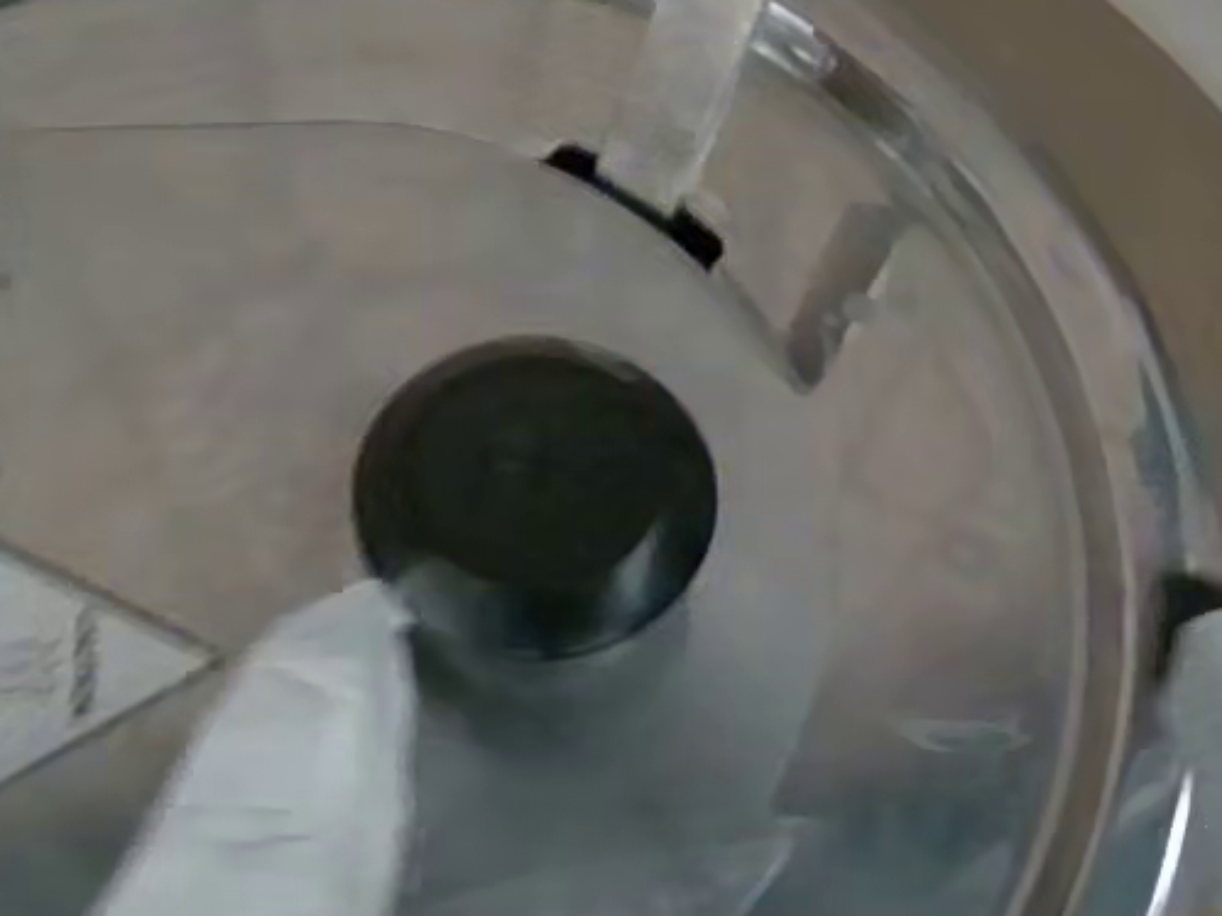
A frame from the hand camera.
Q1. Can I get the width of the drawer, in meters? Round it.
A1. I don't see any drawer in this image.

Q2. How much is the width of the black knob, in meters? Round it.
A2. 0.04 m.

